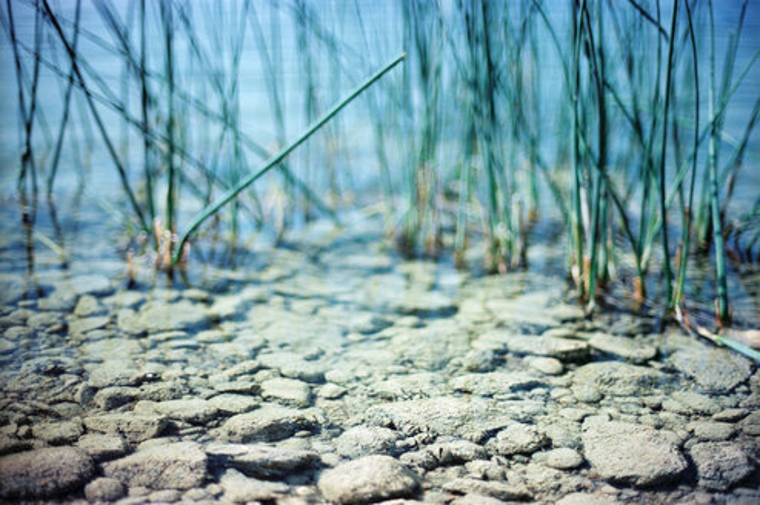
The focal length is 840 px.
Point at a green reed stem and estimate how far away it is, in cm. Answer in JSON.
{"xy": [277, 157], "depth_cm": 117.4}
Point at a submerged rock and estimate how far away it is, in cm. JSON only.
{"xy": [442, 416], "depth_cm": 104.9}
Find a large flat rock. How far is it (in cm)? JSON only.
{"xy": [633, 453], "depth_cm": 96.7}
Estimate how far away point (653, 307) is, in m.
1.39
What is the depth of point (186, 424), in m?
1.01
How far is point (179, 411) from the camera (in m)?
1.03
